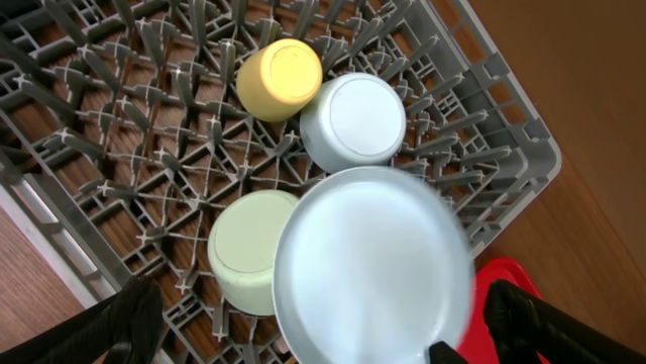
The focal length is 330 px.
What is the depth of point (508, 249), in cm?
48.7
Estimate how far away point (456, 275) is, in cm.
24.9
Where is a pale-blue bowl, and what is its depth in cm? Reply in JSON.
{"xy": [352, 119], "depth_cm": 33.6}
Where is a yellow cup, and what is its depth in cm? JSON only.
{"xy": [280, 78], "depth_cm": 28.6}
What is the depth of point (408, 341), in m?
0.232
